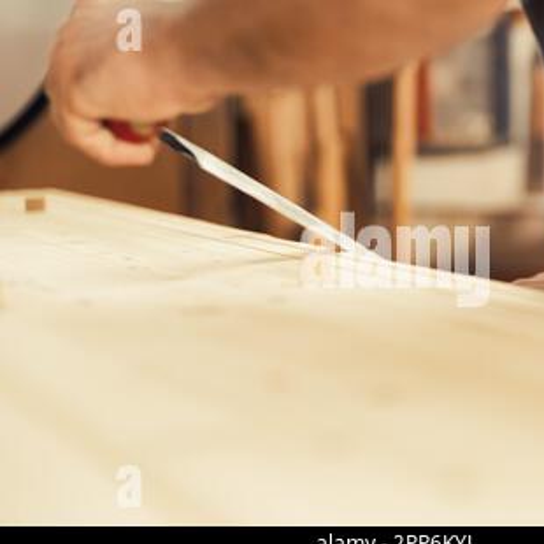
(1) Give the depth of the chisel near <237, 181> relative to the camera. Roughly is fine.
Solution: approx. 114 centimeters
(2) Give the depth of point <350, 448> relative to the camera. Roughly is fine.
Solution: approx. 74 centimeters
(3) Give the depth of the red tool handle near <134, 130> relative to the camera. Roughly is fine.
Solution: approx. 119 centimeters
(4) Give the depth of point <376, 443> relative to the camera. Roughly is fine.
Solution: approx. 75 centimeters
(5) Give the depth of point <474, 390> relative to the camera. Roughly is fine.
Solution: approx. 80 centimeters
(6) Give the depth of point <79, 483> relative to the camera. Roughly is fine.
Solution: approx. 72 centimeters
